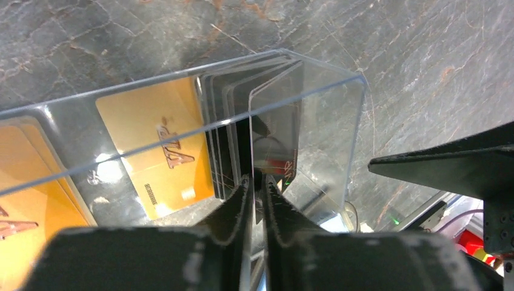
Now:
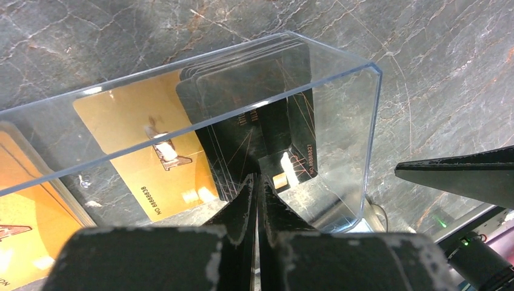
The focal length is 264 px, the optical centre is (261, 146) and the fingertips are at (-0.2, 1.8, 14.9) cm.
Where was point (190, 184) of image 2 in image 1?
[189, 182]
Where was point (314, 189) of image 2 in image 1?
[297, 187]
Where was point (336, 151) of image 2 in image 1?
[316, 152]
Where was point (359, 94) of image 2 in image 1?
[336, 102]
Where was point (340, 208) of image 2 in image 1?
[317, 205]
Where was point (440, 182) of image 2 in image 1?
[405, 173]
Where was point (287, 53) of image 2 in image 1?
[285, 64]
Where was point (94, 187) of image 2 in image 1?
[105, 183]
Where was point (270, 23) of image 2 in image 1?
[272, 39]
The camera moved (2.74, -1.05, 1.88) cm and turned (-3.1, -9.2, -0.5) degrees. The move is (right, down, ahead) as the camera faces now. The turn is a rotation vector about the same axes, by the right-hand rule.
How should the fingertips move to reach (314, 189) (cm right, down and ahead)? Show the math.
Match in image 1: (297, 187)
Lens distortion: small
With the camera's turn undone = (297, 187) rotated by (3.1, 9.2, 0.5) degrees = (341, 174)
Parallax in x = 341 − 314 = 27 px
Pixels from centre = 341 − 261 = 80 px
Depth = (focal length × move right − pixels from centre × move ahead) / parallax = (264 × 2.74 − 80 × 1.88) / 27 = (723.36 − 150.4) / 27 = 572.96 / 27 = 21.2 cm
Right of the camera = (x − centre x) × depth / focal length = (314 − 261) × 21.2 / 264 = 4.3 cm
Down from the camera = (y − centre y) × depth / focal length = (189 − 146) × 21.2 / 264 = 3.5 cm
Offset = (right, down, depth) − fingertips = (4.3, 3.5, 21.2) − (-0.2, 1.8, 14.9) = (4.5, 1.7, 6.3) cm
Is that point where the fingertips would close? no
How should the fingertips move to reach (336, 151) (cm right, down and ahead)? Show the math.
Match in image 1: (316, 152)
Lens distortion: small
With the camera's turn undone = (316, 152) rotated by (3.1, 9.2, 0.5) degrees = (362, 138)
Parallax in x = 362 − 336 = 26 px
Pixels from centre = 362 − 261 = 101 px
Depth = (focal length × move right − pixels from centre × move ahead) / parallax = (264 × 2.74 − 101 × 1.88) / 26 = (723.36 − 189.88) / 26 = 533.48 / 26 = 20.5 cm
Right of the camera = (x − centre x) × depth / focal length = (336 − 261) × 20.5 / 264 = 5.8 cm
Down from the camera = (y − centre y) × depth / focal length = (151 − 146) × 20.5 / 264 = 0.4 cm
Offset = (right, down, depth) − fingertips = (5.8, 0.4, 20.5) − (-0.2, 1.8, 14.9) = (6.0, -1.4, 5.6) cm
Is that point where the fingertips would close? no
